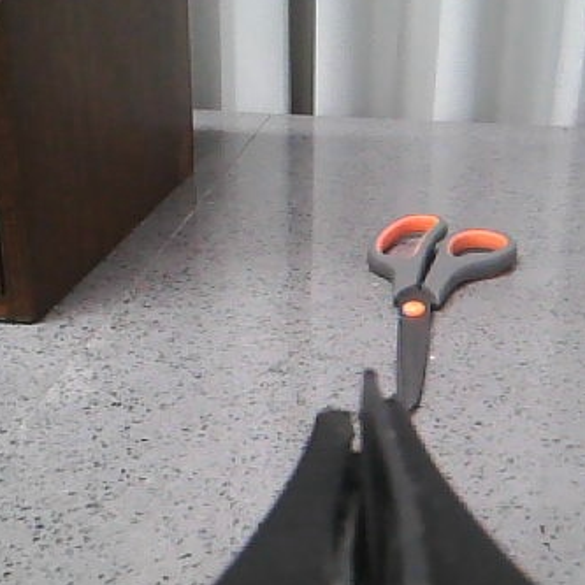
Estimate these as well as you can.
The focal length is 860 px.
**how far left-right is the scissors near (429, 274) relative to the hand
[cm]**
Right 3.5 cm

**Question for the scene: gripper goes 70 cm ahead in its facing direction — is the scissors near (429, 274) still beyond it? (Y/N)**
N

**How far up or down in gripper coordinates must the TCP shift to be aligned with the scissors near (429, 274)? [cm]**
Down 10.0 cm

